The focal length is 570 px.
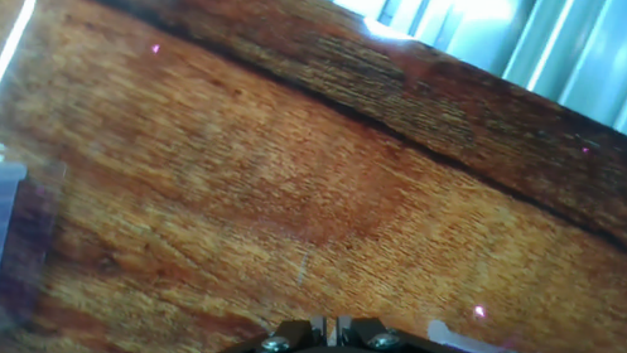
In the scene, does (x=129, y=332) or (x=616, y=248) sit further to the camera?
(x=129, y=332)

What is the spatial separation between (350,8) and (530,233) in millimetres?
188

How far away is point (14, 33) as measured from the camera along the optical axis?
1.254 feet

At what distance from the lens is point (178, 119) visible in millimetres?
377

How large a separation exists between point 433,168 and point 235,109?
0.443 ft

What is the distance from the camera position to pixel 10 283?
39.0 centimetres

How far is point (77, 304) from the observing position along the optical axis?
38.8 cm

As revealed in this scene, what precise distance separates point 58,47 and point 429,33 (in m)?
0.242

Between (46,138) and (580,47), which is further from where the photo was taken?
(46,138)

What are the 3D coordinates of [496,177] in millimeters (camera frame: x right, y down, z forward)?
(119, 0, 365)

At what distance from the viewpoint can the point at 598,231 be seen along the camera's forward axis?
1.188 ft

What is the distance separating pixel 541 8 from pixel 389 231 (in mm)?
174

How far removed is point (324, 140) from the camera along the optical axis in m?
0.372

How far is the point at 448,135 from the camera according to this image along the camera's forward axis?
0.366m

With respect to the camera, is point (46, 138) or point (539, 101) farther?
point (46, 138)

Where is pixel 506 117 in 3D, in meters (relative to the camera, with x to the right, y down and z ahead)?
(0.125, -0.038, 0.363)

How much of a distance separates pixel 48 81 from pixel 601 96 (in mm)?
359

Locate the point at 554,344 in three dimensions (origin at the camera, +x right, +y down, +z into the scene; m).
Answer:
(0.157, 0.110, 0.368)

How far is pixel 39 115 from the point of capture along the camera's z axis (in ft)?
1.259

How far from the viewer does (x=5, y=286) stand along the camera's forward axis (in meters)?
0.391

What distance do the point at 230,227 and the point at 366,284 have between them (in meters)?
0.097
